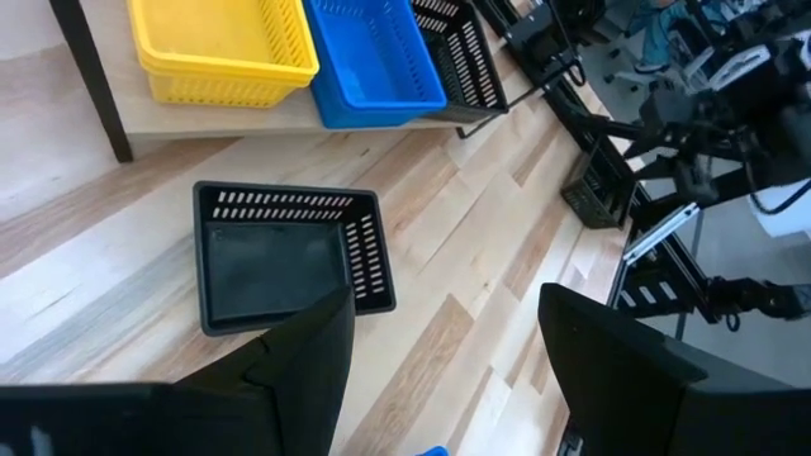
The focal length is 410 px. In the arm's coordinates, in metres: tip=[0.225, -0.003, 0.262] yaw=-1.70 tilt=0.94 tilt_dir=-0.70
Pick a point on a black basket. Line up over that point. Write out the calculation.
Black basket: at (292, 240)
Spot straight below the gripper: (213, 368)
Error right in the picture ≈ 0.049 m
Error up in the picture ≈ 0.117 m
Picture right, in the arm's axes = (cos(yaw), sin(yaw)) = (cos(-1.70), sin(-1.70)) = (-0.129, -0.992)
Picture up, in the arm's axes = (-sin(yaw), cos(yaw)) = (0.992, -0.129)
Move = error right × picture right + error up × picture up = 0.049 × (-0.129, -0.992) + 0.117 × (0.992, -0.129) = (0.110, -0.064) m
Goal = tip + move = (0.225, -0.003) + (0.110, -0.064) = (0.335, -0.067) m
Length of the move = √(0.110² + (-0.064)²) = 0.127 m
Lined up already (within 0.02 m)? 0.127 ≥ 0.02, so no
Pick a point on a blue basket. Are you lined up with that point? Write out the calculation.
Blue basket: at (375, 82)
Spot straight below the gripper: (213, 368)
Error right in the picture ≈ 0.096 m
Error up in the picture ≈ 0.286 m
Picture right, in the arm's axes = (cos(yaw), sin(yaw)) = (cos(-1.70), sin(-1.70)) = (-0.129, -0.992)
Picture up, in the arm's axes = (-sin(yaw), cos(yaw)) = (0.992, -0.129)
Move = error right × picture right + error up × picture up = 0.096 × (-0.129, -0.992) + 0.286 × (0.992, -0.129) = (0.271, -0.132) m
Goal = tip + move = (0.225, -0.003) + (0.271, -0.132) = (0.496, -0.135) m
Length of the move = √(0.271² + (-0.132)²) = 0.301 m
Lined up (within 0.02 m)? 0.301 ≥ 0.02, so no
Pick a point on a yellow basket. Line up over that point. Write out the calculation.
Yellow basket: at (249, 33)
Spot straight below the gripper: (213, 368)
Error right in the picture ≈ -0.035 m, ignoring height (the point only appears right of the landing spot because of the viewpoint)
Error up in the picture ≈ 0.259 m
Picture right, in the arm's axes = (cos(yaw), sin(yaw)) = (cos(-1.70), sin(-1.70)) = (-0.129, -0.992)
Picture up, in the arm's axes = (-sin(yaw), cos(yaw)) = (0.992, -0.129)
Move = error right × picture right + error up × picture up = -0.035 × (-0.129, -0.992) + 0.259 × (0.992, -0.129) = (0.261, 0.001) m
Goal = tip + move = (0.225, -0.003) + (0.261, 0.001) = (0.486, -0.002) m
Length of the move = √(0.261² + 0.001²) = 0.261 m
Lined up already (within 0.02 m)? 0.261 ≥ 0.02, so no
